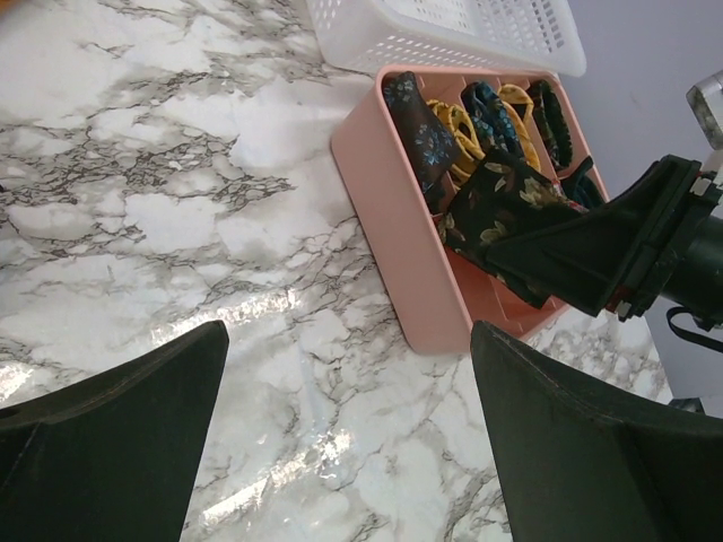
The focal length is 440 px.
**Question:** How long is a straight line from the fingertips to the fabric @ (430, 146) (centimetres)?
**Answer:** 20.8 cm

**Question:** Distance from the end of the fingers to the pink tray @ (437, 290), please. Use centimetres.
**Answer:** 19.1 cm

